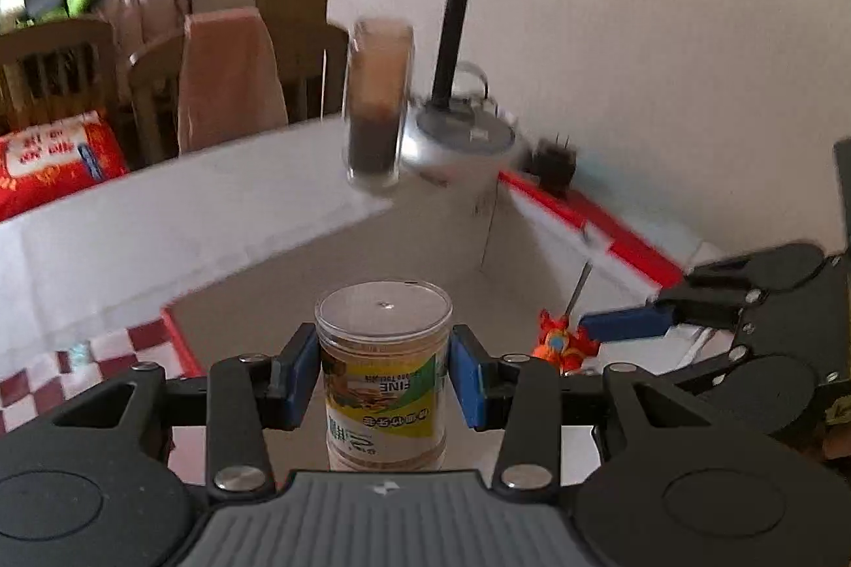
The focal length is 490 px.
<question>Camera distance of the yellow-and-green label? Roughly is fine.</question>
<answer>12 cm.</answer>
<question>How much is the width of the yellow-and-green label? Roughly is fine.</question>
<answer>3 cm.</answer>
<question>Quick one: depth of the red-and-white checked cloth? Roughly is fine.</question>
<answer>31 cm.</answer>
